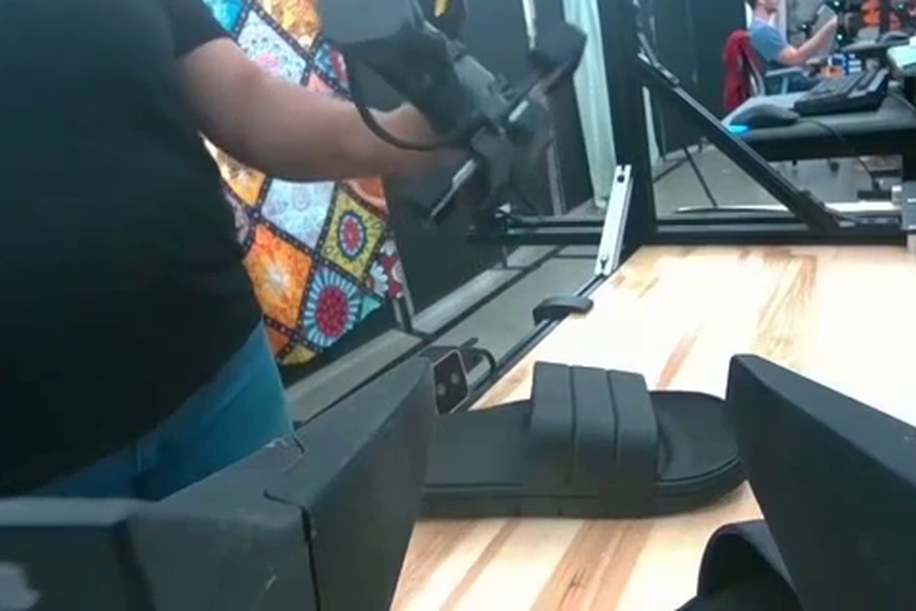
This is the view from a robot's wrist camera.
Question: how far to the black shirt at 84,210 from the fingertips
(in centimetres)
Answer: 42.5cm

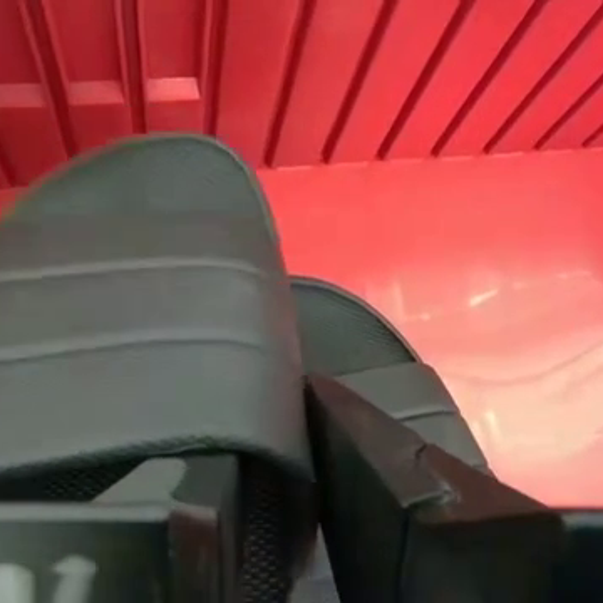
Question: how far to the ribbed bright red plastic bin at 565,287 from the fingertips
(in centimetres)
Answer: 24.3cm

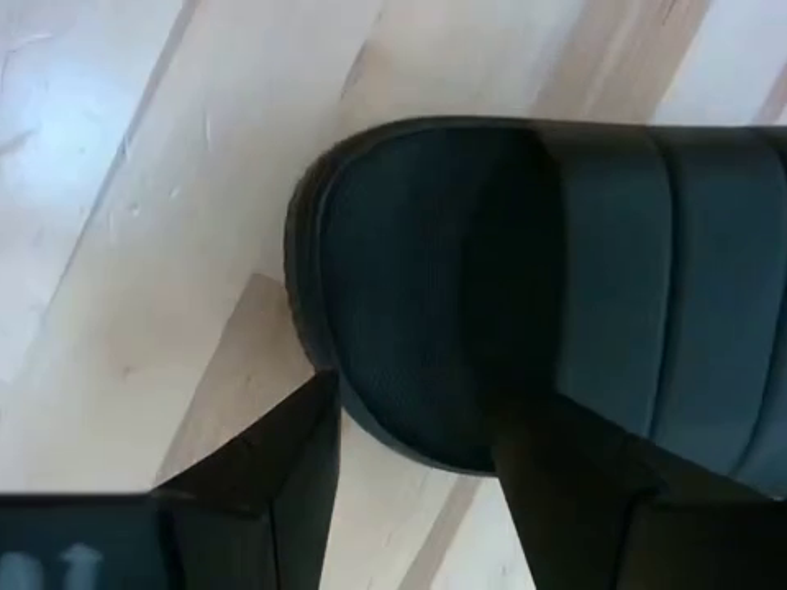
Question: how far to the strap at 407,417 from the fingertips
(in centimetres)
Answer: 2.9cm

